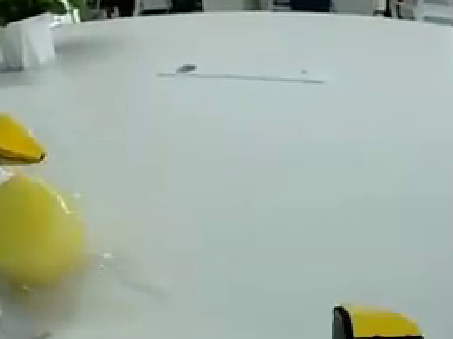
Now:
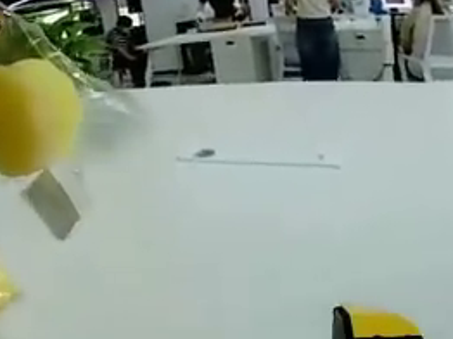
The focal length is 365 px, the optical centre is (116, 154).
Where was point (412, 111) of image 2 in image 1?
[403, 48]
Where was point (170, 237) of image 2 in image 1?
[149, 142]
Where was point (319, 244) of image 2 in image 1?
[302, 149]
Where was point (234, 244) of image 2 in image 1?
[214, 147]
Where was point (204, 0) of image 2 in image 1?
out of view
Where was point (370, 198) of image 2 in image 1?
[356, 111]
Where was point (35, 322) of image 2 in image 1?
hidden
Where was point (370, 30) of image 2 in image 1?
out of view
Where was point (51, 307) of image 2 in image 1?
hidden
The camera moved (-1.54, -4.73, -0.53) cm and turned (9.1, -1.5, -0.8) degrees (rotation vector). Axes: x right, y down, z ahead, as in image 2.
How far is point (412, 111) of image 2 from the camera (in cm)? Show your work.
In image 1: (403, 48)
Lens distortion: too large to triangulate
Estimated depth ≈ 61.3 cm
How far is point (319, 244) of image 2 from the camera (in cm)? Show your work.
In image 1: (302, 149)
Lens distortion: too large to triangulate
Estimated depth ≈ 34.9 cm
